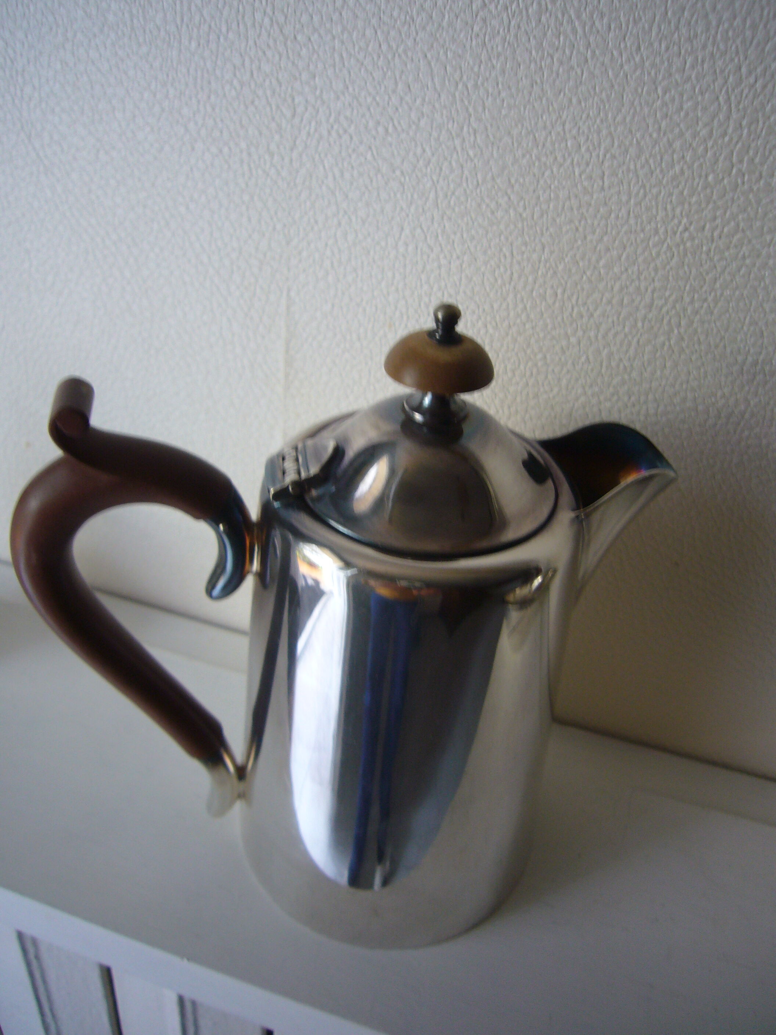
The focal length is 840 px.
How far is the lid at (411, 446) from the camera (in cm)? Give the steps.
Endpoints: (269, 492), (459, 313)
True size ~ 6.3 cm
Apparent size = sqrt((459 - 269)**2 + (492 - 313)**2) = 261 px
Distance = focal length * true size / apparent size = 840 * 6.3 / 261 = 20.3 cm
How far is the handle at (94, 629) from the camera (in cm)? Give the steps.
Endpoints: (67, 379), (219, 815)
True size ~ 13.1 cm
Apparent size = sqrt((219 - 67)**2 + (815 - 379)**2) = 462 px
Distance = focal length * true size / apparent size = 840 * 13.1 / 462 = 23.8 cm
